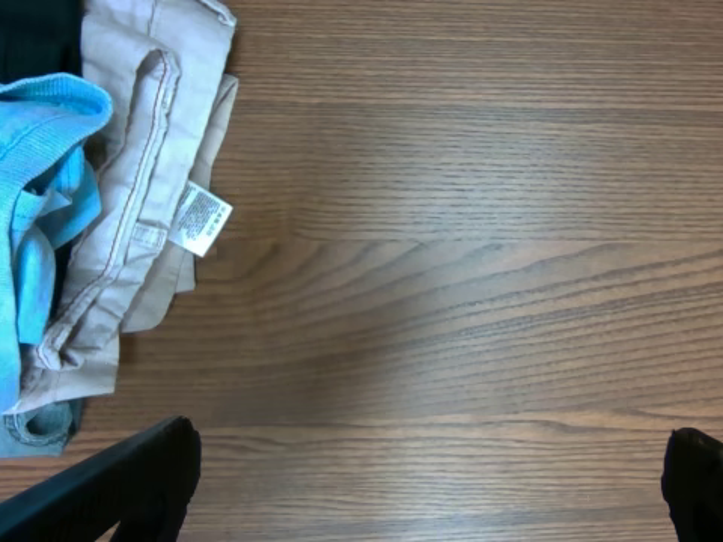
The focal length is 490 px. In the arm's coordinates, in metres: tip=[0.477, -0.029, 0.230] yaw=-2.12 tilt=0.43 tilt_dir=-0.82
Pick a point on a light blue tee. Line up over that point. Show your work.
Light blue tee: at (23, 121)
Going straight down, the gripper lands at: (390, 307)
Gap right in the image ≈ -0.145 m
Gap up in the image ≈ 0.085 m
Image right, in the arm's axes = (cos(yaw), sin(yaw)) = (cos(-2.12), sin(-2.12)) = (-0.522, -0.853)
Image up, in the arm's axes = (-sin(yaw), cos(yaw)) = (0.853, -0.522)
Move = gap right × image right + gap up × image up = -0.145 × (-0.522, -0.853) + 0.085 × (0.853, -0.522) = (0.148, 0.079) m
Target = tip + move = (0.477, -0.029) + (0.148, 0.079) = (0.625, 0.050) m
Length of the move = √(0.148² + 0.079²) = 0.168 m
Lined up before the move (within 0.02 m)? 0.168 ≥ 0.02, so no
